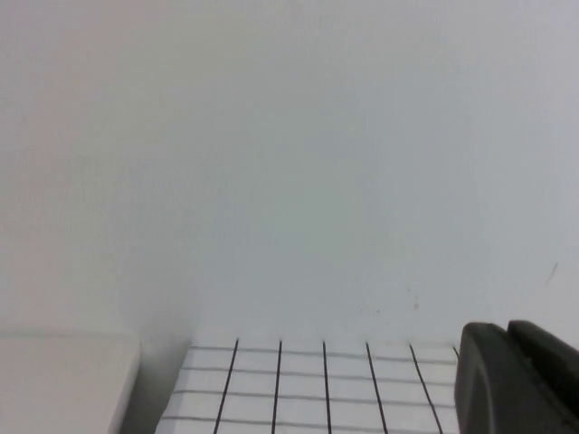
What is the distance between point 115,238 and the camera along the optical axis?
578 millimetres

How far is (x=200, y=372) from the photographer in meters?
0.558

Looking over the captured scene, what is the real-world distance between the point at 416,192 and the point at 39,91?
38.6cm

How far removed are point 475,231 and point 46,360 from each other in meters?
0.472

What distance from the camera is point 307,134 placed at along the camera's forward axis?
547mm

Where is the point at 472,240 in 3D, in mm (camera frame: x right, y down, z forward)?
(201, 18, 592)

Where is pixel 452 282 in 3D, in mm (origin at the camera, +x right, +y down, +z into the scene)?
(184, 64, 607)

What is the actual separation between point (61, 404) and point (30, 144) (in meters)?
0.251

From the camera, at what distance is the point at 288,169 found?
558mm

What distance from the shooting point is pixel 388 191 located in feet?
1.869

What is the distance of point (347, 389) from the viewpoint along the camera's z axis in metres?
0.539

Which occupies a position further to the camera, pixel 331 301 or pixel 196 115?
pixel 331 301

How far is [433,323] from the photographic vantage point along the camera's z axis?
62.3 centimetres

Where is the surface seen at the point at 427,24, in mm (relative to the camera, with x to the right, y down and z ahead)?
(132, -187, 516)

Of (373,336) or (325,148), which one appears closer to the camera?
(325,148)

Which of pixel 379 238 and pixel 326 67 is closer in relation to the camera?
pixel 326 67

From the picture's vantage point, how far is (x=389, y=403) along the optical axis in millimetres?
518

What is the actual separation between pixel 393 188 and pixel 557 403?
499mm

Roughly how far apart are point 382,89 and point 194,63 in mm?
182

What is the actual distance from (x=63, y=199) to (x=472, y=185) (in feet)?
1.383

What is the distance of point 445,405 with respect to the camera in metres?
0.519
